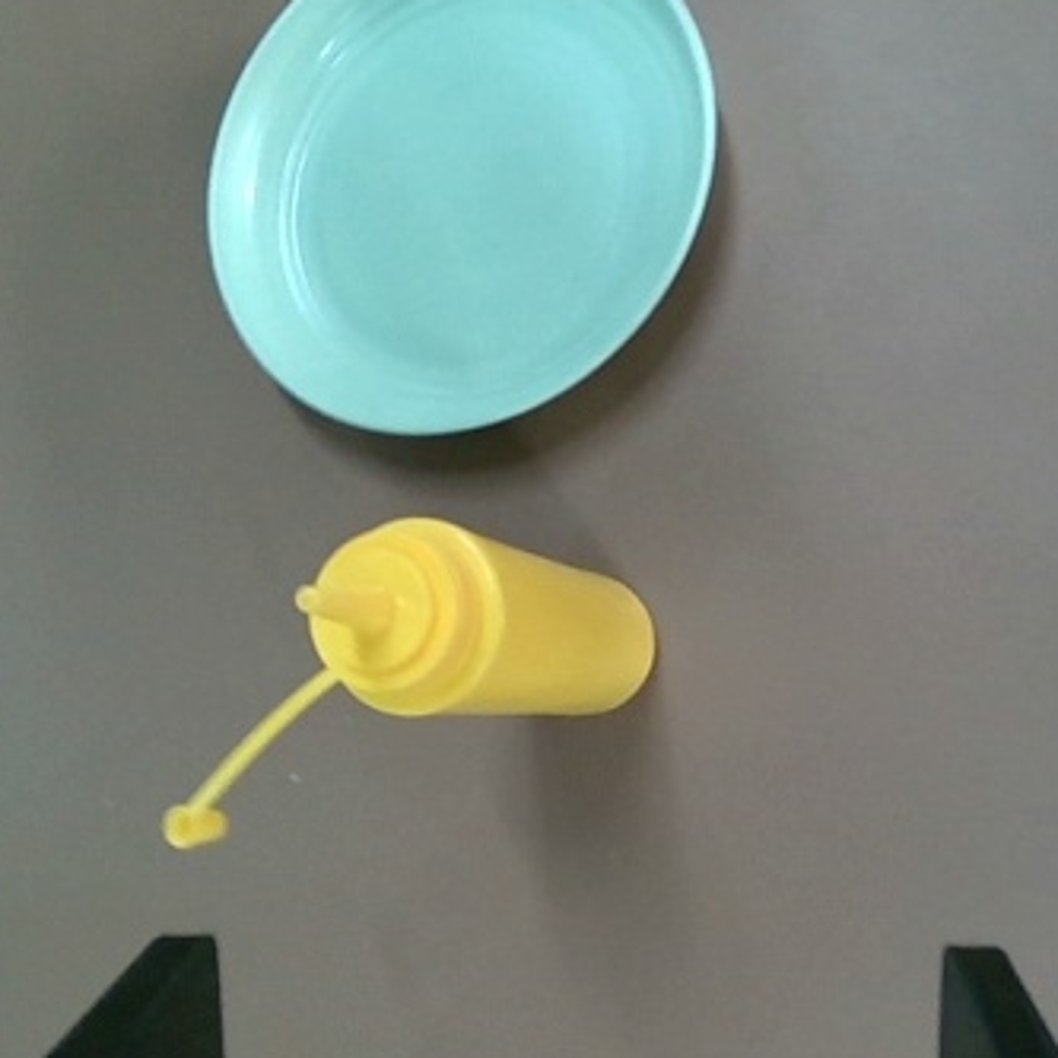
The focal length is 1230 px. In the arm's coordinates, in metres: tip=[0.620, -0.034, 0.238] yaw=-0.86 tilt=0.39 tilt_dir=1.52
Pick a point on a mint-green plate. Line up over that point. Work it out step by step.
Mint-green plate: at (465, 163)
Going straight down, the gripper lands at: (845, 813)
Offset right in the picture ≈ -0.133 m
Offset up in the picture ≈ 0.237 m
Picture right, in the arm's axes = (cos(yaw), sin(yaw)) = (cos(-0.86), sin(-0.86)) = (0.652, -0.758)
Picture up, in the arm's axes = (-sin(yaw), cos(yaw)) = (0.758, 0.652)
Move = offset right × picture right + offset up × picture up = -0.133 × (0.652, -0.758) + 0.237 × (0.758, 0.652) = (0.093, 0.255) m
Target = tip + move = (0.620, -0.034) + (0.093, 0.255) = (0.713, 0.221) m
Distance to move = √(0.093² + 0.255²) = 0.271 m
Lined up to begin with (within 0.02 m)? 0.271 ≥ 0.02, so no
